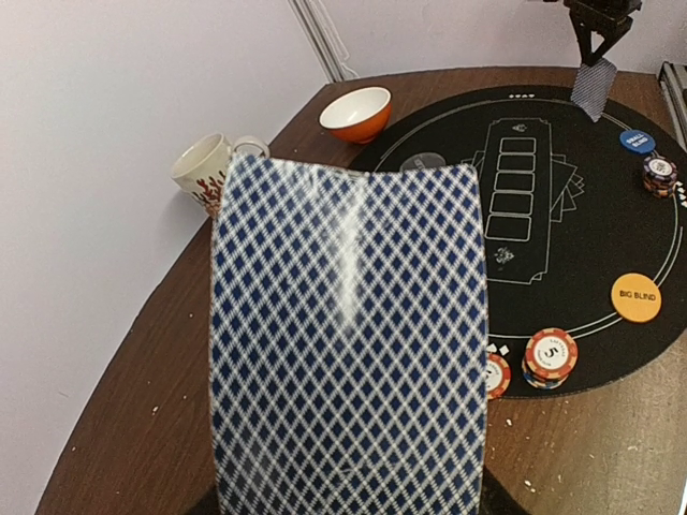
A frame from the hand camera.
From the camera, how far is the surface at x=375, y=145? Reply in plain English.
The camera is separated from the surface at x=375, y=145 by 52.6 centimeters.
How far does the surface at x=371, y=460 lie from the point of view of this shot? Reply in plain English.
The depth of the surface at x=371, y=460 is 6.2 centimeters.
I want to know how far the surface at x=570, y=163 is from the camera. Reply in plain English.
In this image, the depth of the surface at x=570, y=163 is roughly 36.1 centimeters.
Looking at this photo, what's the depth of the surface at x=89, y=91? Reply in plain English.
Seen from the camera, the surface at x=89, y=91 lies at a depth of 39.4 centimeters.
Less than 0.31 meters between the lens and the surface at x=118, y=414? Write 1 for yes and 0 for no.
0
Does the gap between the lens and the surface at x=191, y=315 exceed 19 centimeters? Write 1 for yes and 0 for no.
1
